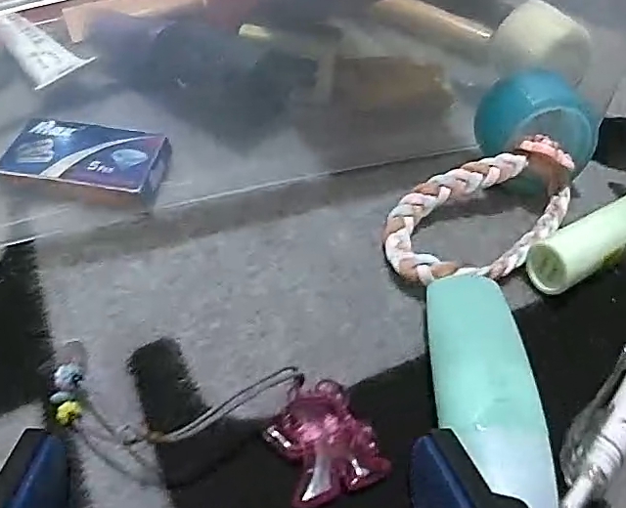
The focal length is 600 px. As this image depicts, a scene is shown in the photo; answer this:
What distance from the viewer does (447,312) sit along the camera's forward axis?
5.53 inches

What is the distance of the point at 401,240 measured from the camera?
0.535 ft

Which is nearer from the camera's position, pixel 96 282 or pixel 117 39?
pixel 117 39

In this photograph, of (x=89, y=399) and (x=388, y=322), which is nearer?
(x=89, y=399)

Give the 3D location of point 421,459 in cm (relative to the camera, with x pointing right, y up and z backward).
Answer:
(2.2, -3.9, -11.1)

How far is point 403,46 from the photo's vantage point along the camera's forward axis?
0.157 metres

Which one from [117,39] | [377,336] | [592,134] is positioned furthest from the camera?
[592,134]

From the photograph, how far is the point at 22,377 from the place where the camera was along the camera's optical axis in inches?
4.98

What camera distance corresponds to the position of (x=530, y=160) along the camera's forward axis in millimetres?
178

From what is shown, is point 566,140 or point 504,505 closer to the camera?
point 504,505

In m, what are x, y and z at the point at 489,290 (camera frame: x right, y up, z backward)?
(0.044, -0.009, -0.146)

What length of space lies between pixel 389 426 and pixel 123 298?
2.86 inches

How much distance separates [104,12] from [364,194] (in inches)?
3.75

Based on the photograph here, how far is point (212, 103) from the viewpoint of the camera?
0.481ft

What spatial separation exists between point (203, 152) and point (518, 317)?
0.095m

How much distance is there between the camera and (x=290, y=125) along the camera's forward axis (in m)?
0.163

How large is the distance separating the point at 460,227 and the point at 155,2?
107 mm

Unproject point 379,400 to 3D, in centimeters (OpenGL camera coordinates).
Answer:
(1.6, -3.3, -13.5)

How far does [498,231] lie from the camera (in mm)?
179

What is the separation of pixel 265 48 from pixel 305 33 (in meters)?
0.011

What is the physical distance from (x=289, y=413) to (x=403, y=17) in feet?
0.340

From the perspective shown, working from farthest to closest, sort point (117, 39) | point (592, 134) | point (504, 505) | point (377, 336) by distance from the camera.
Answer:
point (592, 134)
point (377, 336)
point (117, 39)
point (504, 505)

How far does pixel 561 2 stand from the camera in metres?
0.166
